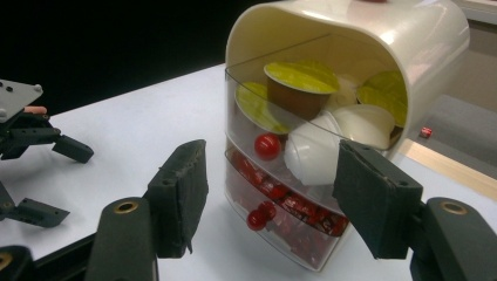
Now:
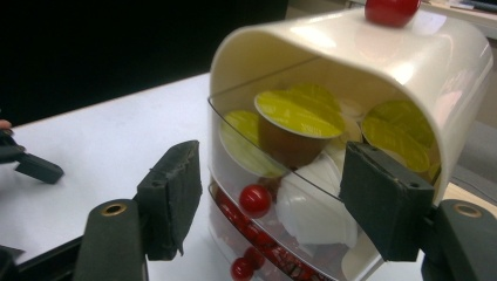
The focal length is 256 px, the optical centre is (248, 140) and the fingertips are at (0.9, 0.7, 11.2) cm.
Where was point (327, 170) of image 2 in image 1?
[327, 122]
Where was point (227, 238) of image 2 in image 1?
[242, 199]
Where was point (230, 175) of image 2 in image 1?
[245, 135]
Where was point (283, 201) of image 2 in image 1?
[290, 150]
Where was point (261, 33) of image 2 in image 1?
[271, 7]
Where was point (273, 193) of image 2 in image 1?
[282, 144]
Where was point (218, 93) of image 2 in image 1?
[234, 65]
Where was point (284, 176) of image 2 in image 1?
[291, 130]
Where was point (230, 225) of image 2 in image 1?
[247, 184]
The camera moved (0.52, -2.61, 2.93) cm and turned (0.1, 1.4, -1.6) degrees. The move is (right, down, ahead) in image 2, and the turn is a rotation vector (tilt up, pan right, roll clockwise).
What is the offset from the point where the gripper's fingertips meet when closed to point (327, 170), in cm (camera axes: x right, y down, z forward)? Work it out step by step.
In image 1: (327, 122)
Lens distortion: small
Corrected for the turn = (327, 122) rotated by (-0.1, -1.4, 1.6) degrees = (321, 125)
Disparity in y = 125 - 170 = -45 px
Pixels from centre = 125 - 140 = -15 px
Depth = (focal length × move down - pixels from centre × move ahead) / disparity = (256 × (-2.61) - (-15) × 2.93) / (-45) = (-668.16 - (-43.95)) / (-45) = -624.21 / (-45) = 13.9 cm
Right of the camera = (x - centre x) × depth / focal length = (327 - 248) × 13.9 / 256 = 4.3 cm
Down from the camera = (y - centre y) × depth / focal length = (170 - 140) × 13.9 / 256 = 1.6 cm
Offset = (right, down, depth) - fingertips = (4.3, 1.6, 13.9) - (0.9, 0.7, 11.2) = (3.4, 0.9, 2.7) cm
Between the fingers? no
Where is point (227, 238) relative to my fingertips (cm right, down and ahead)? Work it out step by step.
In image 1: (242, 199)
Lens distortion: small
Corrected for the turn = (242, 199) rotated by (-0.1, -1.4, 1.6) degrees = (234, 199)
Disparity in y = 199 - 238 = -39 px
Pixels from centre = 199 - 140 = 59 px
Depth = (focal length × move down - pixels from centre × move ahead) / disparity = (256 × (-2.61) - 59 × 2.93) / (-39) = (-668.16 - 172.87) / (-39) = -841.03 / (-39) = 21.6 cm
Right of the camera = (x - centre x) × depth / focal length = (227 - 248) × 21.6 / 256 = -1.8 cm
Down from the camera = (y - centre y) × depth / focal length = (238 - 140) × 21.6 / 256 = 8.3 cm
Offset = (right, down, depth) - fingertips = (-1.8, 8.3, 21.6) - (0.9, 0.7, 11.2) = (-2.7, 7.6, 10.4) cm
Between the fingers? no
